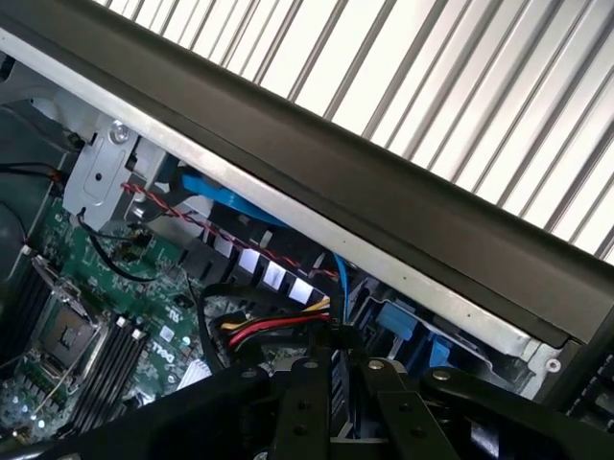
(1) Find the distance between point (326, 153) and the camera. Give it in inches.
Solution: 6.4
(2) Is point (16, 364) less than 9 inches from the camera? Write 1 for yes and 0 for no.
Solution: 0
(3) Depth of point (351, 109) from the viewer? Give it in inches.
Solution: 13.2
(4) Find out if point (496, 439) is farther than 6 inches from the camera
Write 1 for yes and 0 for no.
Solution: 0
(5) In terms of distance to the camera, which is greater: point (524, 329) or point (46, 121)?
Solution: point (46, 121)
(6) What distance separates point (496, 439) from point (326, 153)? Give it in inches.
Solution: 4.6
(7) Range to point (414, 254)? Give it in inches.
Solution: 6.0
